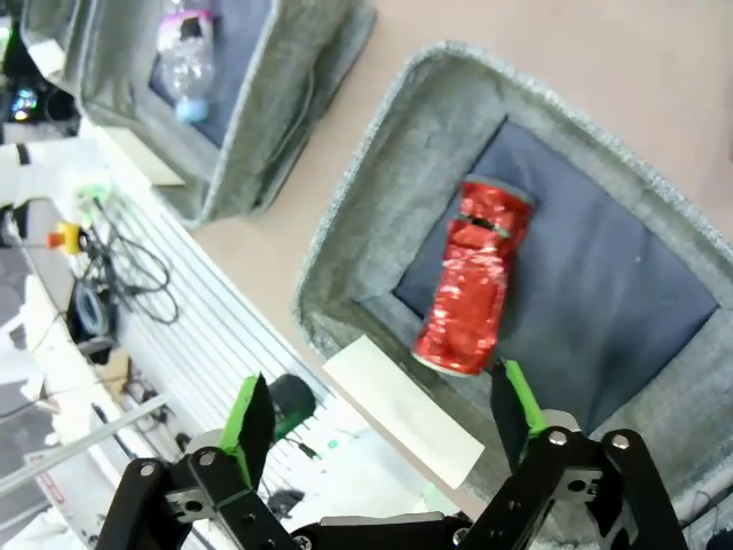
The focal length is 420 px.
Let me know whether the red can exceeds 0.03 meters in width.
Yes
